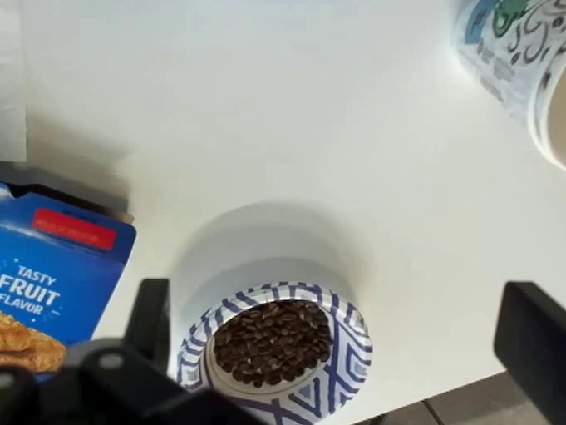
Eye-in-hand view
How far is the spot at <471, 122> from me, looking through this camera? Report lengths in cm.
44.2 centimetres.

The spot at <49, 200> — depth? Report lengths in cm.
36.3 centimetres.

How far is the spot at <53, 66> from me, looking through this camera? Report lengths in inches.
14.0 inches.

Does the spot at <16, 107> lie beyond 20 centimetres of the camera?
Yep.

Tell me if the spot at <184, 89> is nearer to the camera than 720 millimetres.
Yep.

